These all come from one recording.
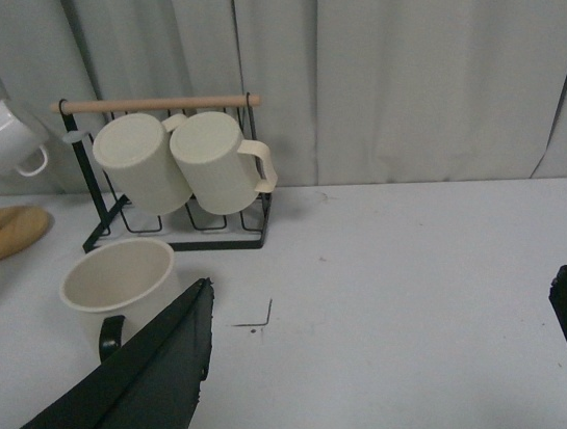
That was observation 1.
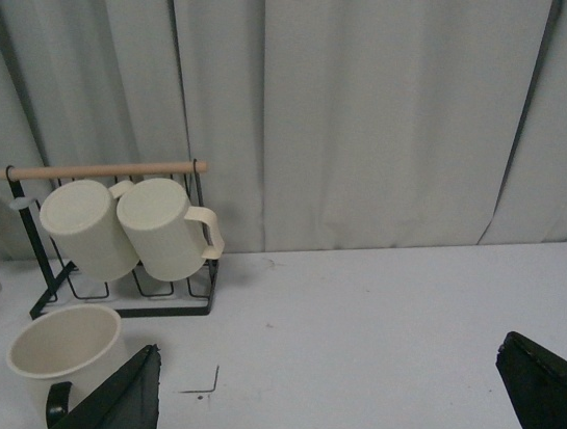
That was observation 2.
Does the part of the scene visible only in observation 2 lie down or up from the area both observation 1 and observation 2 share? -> up
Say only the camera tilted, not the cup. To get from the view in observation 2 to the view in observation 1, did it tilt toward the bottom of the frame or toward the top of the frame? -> toward the bottom of the frame
